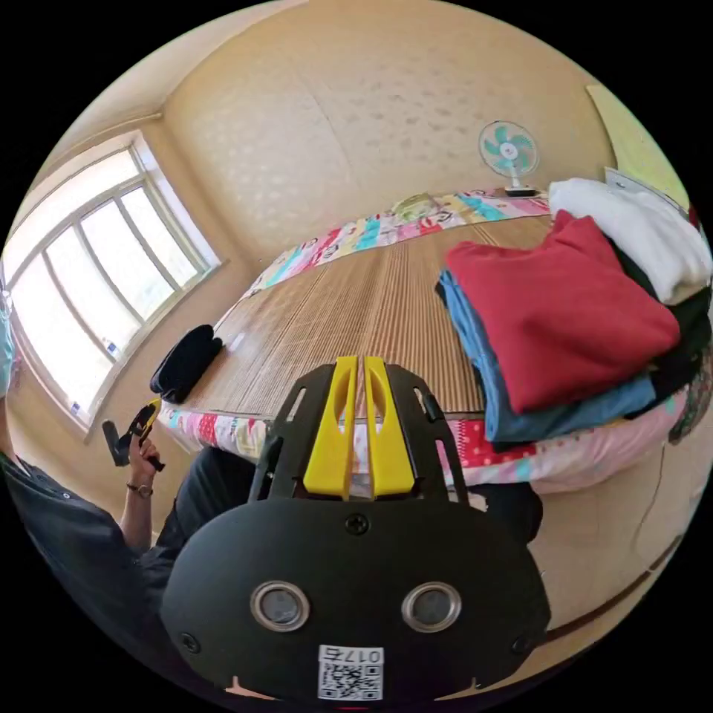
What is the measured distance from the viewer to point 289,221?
174.4cm

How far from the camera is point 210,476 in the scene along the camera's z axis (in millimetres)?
468

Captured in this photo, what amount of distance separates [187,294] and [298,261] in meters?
1.182

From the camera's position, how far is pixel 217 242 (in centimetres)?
179.3

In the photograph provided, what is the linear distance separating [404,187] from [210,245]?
2.025 meters

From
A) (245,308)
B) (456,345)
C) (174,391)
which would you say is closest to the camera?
(456,345)

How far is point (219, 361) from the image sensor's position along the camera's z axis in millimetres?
865

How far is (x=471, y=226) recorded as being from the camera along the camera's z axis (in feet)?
2.466

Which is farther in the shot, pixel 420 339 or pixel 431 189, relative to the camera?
pixel 431 189

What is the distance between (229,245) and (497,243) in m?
2.546

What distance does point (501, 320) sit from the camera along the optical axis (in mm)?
244

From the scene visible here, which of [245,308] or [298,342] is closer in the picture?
[298,342]

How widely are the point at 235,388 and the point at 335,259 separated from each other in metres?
0.860

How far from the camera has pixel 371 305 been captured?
2.017 ft

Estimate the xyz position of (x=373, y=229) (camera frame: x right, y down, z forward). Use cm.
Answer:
(13.3, -93.4, 128.0)

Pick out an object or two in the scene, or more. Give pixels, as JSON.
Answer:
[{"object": "blue garment", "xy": [520, 420]}, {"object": "fan", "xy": [509, 152]}]

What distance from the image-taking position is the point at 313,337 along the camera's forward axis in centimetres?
62.5

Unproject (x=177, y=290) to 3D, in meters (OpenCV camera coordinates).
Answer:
(-1.826, -0.743, 1.587)
